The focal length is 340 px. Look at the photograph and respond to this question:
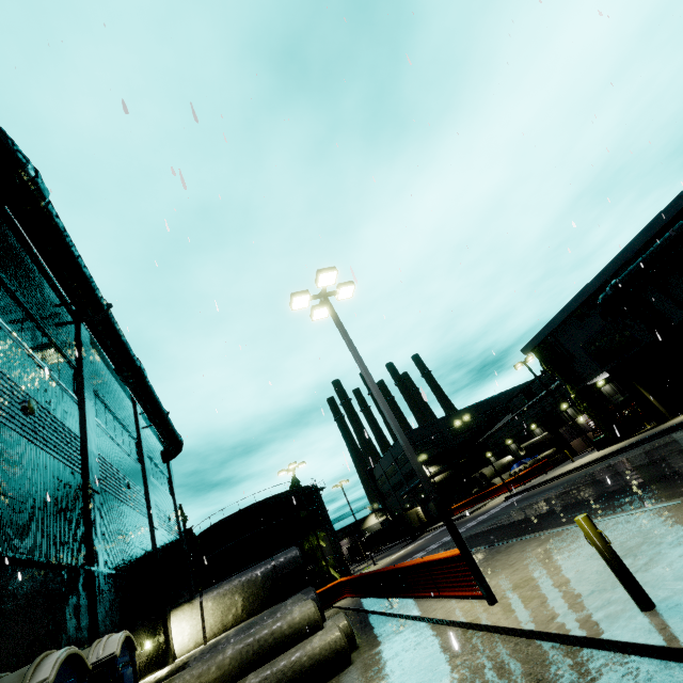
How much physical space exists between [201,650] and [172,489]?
55.2ft

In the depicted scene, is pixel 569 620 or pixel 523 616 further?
pixel 523 616

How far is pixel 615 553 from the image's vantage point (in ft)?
15.7

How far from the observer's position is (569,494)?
18.4m

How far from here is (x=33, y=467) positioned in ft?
28.9

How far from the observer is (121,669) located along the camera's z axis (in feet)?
18.6

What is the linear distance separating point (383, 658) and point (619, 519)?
273 inches

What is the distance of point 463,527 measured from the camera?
30828 mm

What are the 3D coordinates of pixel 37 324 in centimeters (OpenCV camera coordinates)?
(-1016, -55, 1143)

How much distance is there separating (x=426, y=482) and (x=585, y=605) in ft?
12.6

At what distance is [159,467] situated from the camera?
79.1ft

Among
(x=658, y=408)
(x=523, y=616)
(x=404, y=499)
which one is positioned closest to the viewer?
(x=523, y=616)

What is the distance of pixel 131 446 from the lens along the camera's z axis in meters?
19.0

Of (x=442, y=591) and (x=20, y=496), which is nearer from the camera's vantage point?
(x=20, y=496)

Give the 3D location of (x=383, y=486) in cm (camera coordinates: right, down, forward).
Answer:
(933, 3200, 7556)

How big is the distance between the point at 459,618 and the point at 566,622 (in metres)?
3.41

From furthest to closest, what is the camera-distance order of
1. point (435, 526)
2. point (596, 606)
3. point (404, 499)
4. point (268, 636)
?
1. point (404, 499)
2. point (435, 526)
3. point (268, 636)
4. point (596, 606)

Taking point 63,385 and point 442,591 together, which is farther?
point 63,385

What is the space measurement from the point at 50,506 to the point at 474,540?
20560 millimetres

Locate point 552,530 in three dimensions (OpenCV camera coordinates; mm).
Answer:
(6876, 6180, 11141)

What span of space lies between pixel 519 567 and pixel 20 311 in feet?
54.2

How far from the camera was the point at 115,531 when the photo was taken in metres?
13.1

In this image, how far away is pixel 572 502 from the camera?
15.9 meters
